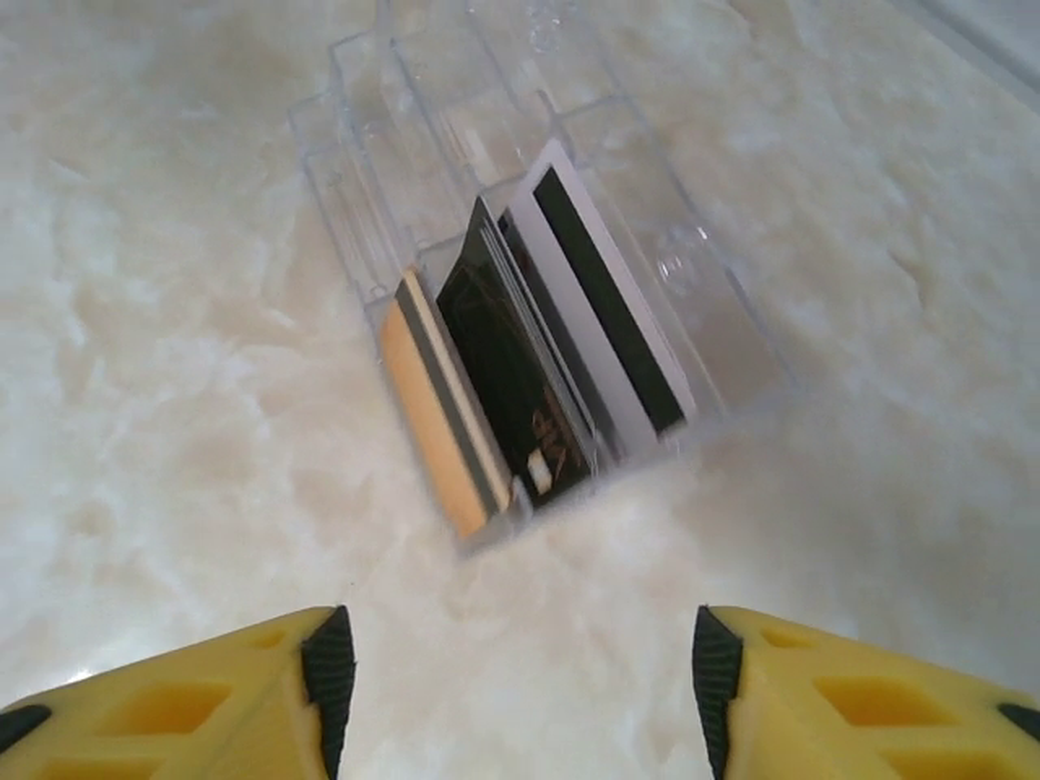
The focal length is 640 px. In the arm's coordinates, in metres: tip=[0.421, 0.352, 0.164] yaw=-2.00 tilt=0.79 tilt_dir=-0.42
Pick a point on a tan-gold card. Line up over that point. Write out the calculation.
Tan-gold card: at (426, 415)
Spot straight below the gripper: (526, 628)
Offset right in the image: about -0.034 m
Offset up in the image: about 0.071 m
Image right, in the arm's axes = (cos(yaw), sin(yaw)) = (cos(-2.00), sin(-2.00)) = (-0.416, -0.909)
Image up, in the arm's axes = (-sin(yaw), cos(yaw)) = (0.909, -0.416)
Move = offset right * image right + offset up * image up = -0.034 * (-0.416, -0.909) + 0.071 * (0.909, -0.416) = (0.079, 0.001) m
Goal = tip + move = (0.421, 0.352) + (0.079, 0.001) = (0.500, 0.353) m
Length of the move = sqrt(0.079^2 + 0.001^2) = 0.079 m
Lined up before moving (within 0.02 m)? 0.079 >= 0.02, so no
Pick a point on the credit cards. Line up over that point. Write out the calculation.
Credit cards: at (517, 398)
Spot straight below the gripper: (526, 628)
Offset right in the image: about -0.002 m
Offset up in the image: about 0.069 m
Image right, in the arm's axes = (cos(yaw), sin(yaw)) = (cos(-2.00), sin(-2.00)) = (-0.416, -0.909)
Image up, in the arm's axes = (-sin(yaw), cos(yaw)) = (0.909, -0.416)
Move = offset right * image right + offset up * image up = -0.002 * (-0.416, -0.909) + 0.069 * (0.909, -0.416) = (0.064, -0.027) m
Goal = tip + move = (0.421, 0.352) + (0.064, -0.027) = (0.485, 0.325) m
Length of the move = sqrt(0.064^2 + (-0.027)^2) = 0.069 m
Lined up before moving (within 0.02 m)? 0.069 >= 0.02, so no
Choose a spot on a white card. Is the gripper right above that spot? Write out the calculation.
White card: at (605, 309)
Spot straight below the gripper: (526, 628)
Offset right in the image: about 0.023 m
Offset up in the image: about 0.085 m
Image right, in the arm's axes = (cos(yaw), sin(yaw)) = (cos(-2.00), sin(-2.00)) = (-0.416, -0.909)
Image up, in the arm's axes = (-sin(yaw), cos(yaw)) = (0.909, -0.416)
Move = offset right * image right + offset up * image up = 0.023 * (-0.416, -0.909) + 0.085 * (0.909, -0.416) = (0.068, -0.056) m
Goal = tip + move = (0.421, 0.352) + (0.068, -0.056) = (0.489, 0.296) m
Length of the move = sqrt(0.068^2 + (-0.056)^2) = 0.088 m
Lined up (within 0.02 m)? 0.088 >= 0.02, so no
